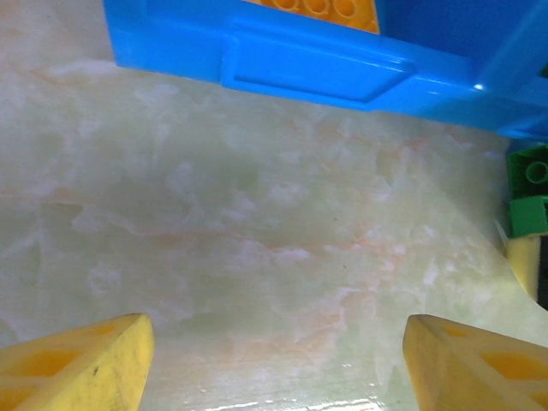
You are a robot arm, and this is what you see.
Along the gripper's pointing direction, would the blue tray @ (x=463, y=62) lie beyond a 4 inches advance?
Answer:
No.
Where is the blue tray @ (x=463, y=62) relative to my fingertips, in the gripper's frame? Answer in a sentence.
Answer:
It's 3.0 inches right, 2.2 inches up and 3.2 inches forward in the gripper's frame.
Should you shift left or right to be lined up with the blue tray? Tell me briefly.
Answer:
Right, that's it.
